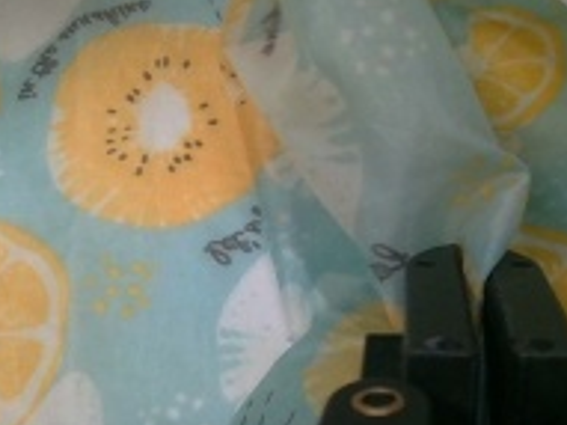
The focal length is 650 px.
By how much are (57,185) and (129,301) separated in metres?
0.026

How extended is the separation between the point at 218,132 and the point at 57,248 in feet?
0.106

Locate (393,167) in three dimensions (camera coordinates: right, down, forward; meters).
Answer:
(0.017, -0.007, 0.096)

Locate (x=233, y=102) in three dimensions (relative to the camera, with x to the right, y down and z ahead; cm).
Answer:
(-0.8, -2.0, 12.1)

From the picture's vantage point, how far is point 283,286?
0.330 feet

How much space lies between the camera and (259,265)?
0.336 feet

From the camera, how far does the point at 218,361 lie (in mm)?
97

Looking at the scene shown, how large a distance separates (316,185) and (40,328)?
4.7 centimetres

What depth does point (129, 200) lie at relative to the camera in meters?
0.112

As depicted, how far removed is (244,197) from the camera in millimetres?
109

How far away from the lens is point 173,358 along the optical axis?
98 mm

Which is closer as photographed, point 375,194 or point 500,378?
point 500,378

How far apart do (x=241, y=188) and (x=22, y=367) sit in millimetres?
52

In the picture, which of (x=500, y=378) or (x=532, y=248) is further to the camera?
(x=532, y=248)

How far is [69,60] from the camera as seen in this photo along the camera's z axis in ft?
0.433

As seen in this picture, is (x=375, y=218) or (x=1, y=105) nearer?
(x=375, y=218)

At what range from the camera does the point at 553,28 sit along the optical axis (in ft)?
0.371

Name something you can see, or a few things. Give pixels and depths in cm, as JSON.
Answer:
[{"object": "bag", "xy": [141, 117], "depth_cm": 12.3}]
